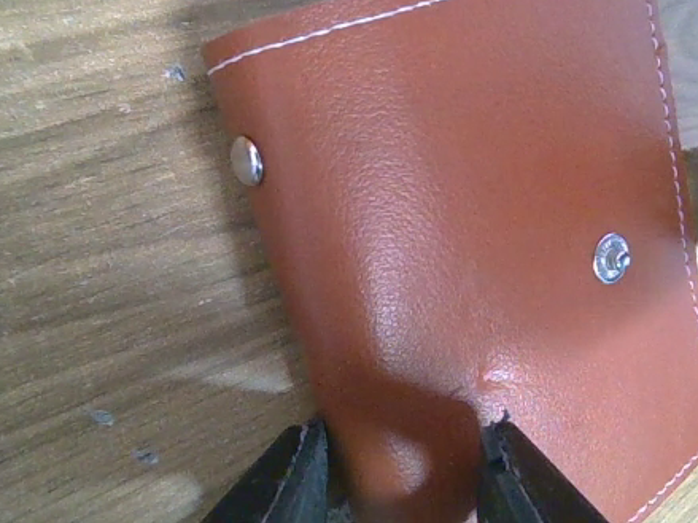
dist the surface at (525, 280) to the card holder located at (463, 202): 2 centimeters.
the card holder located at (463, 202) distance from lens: 9 centimeters.
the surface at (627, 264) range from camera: 11 centimeters.
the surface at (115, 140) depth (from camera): 8 centimeters.
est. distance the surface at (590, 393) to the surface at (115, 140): 9 centimeters.
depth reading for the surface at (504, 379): 10 centimeters.
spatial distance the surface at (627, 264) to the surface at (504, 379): 3 centimeters.
